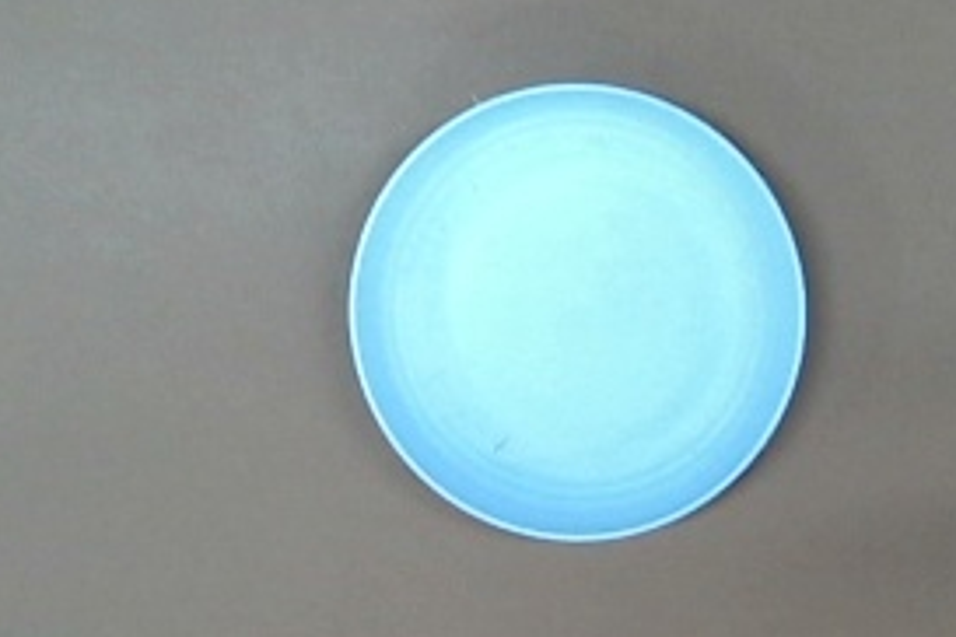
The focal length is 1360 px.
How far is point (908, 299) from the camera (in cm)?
60.1
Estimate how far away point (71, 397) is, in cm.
63.1
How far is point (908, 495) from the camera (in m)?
0.615
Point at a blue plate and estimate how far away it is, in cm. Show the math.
Location: (572, 271)
Opposite edges: (577, 85), (577, 540)
Apparent size = 540 − 85 = 455 px
True size ≈ 19.9 cm
Depth = focal length × true size ÷ apparent size = 1360 × 19.9 ÷ 455 = 59.5 cm
